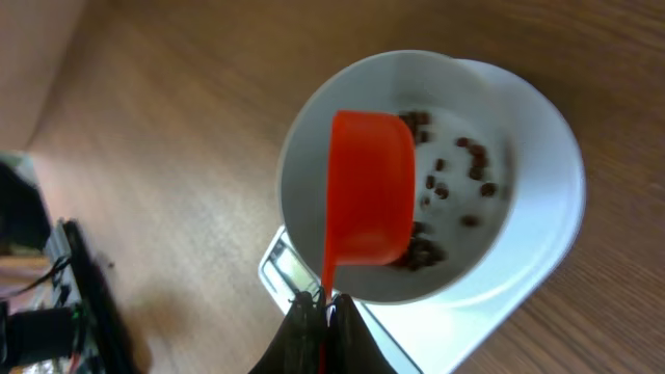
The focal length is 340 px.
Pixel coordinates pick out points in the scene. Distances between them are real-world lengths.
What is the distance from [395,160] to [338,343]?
0.046m

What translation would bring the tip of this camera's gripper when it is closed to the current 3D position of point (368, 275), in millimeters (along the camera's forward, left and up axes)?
(82, -20, -12)

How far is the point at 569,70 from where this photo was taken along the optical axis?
0.643ft

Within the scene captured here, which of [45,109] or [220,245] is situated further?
[45,109]

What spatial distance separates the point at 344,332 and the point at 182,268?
0.346 m

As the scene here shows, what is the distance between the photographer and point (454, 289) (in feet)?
0.577

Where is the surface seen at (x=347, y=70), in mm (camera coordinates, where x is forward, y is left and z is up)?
(176, -9, 61)

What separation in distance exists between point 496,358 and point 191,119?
381 mm

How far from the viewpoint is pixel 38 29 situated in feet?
2.184

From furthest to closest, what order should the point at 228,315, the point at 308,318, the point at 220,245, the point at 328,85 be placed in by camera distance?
the point at 220,245 → the point at 228,315 → the point at 328,85 → the point at 308,318

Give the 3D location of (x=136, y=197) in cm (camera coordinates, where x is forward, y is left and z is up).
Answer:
(44.6, 25.7, -1.5)

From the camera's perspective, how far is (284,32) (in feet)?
1.110

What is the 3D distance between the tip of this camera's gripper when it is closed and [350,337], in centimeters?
2.8

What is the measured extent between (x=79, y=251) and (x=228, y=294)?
0.328 meters

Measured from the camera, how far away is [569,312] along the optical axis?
0.582 ft

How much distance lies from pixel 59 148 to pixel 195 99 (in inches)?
16.64

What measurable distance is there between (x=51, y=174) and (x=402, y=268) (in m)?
0.738

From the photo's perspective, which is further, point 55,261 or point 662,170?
point 55,261

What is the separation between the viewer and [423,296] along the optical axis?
0.450 ft

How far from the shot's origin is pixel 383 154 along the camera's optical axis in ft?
0.288

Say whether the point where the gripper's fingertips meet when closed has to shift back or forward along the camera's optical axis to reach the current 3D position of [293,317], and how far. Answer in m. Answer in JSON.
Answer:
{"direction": "back", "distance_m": 0.017}

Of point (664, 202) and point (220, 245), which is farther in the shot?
point (220, 245)

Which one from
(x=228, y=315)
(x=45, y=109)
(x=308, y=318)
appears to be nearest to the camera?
(x=308, y=318)

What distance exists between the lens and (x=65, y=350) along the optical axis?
1.291 ft

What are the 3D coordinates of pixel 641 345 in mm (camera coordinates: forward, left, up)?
(161, -150, -76)

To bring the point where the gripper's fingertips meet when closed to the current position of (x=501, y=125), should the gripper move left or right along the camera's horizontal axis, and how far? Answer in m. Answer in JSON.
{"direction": "right", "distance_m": 0.070}

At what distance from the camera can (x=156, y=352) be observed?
1.216 feet
